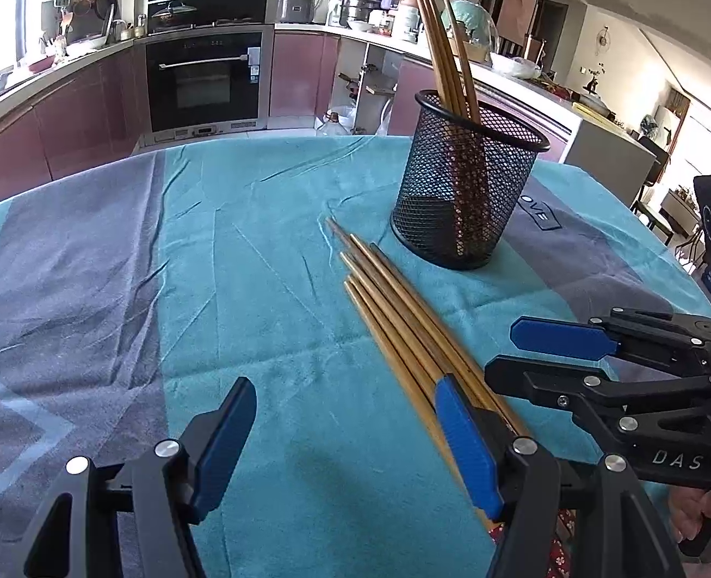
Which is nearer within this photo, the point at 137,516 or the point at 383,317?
the point at 137,516

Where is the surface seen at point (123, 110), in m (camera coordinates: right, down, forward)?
(-1.307, -1.024, 1.358)

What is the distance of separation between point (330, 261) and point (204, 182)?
0.128 metres

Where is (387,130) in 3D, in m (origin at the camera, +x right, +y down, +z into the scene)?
(0.155, -0.757, 1.477)

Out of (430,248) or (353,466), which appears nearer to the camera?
(353,466)

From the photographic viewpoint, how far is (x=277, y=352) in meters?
0.151

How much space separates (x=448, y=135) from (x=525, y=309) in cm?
11.9

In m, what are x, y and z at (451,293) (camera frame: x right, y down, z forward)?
(0.058, 0.002, 0.198)

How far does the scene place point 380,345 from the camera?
16.3 centimetres

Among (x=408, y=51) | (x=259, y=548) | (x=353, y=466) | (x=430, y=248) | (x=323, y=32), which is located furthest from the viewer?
(x=323, y=32)

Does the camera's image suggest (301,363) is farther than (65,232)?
No

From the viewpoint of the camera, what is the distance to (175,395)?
125 millimetres

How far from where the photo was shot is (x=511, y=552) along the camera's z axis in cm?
4.2

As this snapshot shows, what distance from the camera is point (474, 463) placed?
0.077 m

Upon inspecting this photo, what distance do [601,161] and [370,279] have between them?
0.844 metres

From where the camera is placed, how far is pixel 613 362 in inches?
7.02

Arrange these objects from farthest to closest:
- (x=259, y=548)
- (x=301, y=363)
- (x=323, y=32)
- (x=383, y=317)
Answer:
(x=323, y=32) > (x=383, y=317) > (x=301, y=363) > (x=259, y=548)

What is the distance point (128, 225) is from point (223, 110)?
86.62 inches

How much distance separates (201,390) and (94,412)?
0.177 ft

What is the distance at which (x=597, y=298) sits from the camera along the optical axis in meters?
0.221

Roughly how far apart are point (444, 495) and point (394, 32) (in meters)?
1.903

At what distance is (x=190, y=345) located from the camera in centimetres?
14.3

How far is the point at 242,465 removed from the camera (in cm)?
11.1
